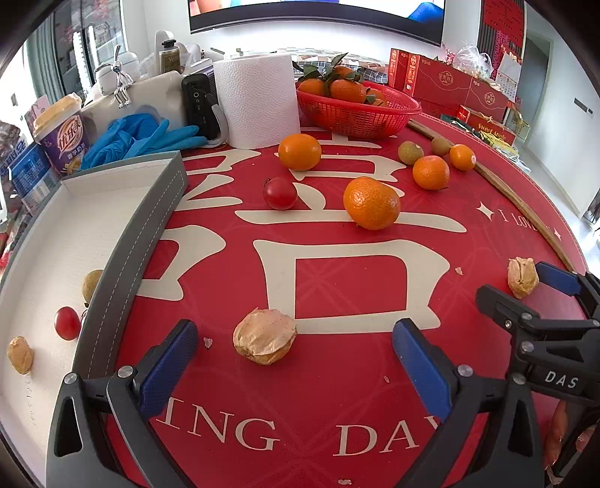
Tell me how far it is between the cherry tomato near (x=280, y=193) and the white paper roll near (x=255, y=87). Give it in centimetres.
11.6 centimetres.
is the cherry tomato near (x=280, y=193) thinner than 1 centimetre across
No.
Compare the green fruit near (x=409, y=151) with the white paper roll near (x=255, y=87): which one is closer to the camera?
The white paper roll.
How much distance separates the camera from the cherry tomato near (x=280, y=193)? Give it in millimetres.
151 millimetres.
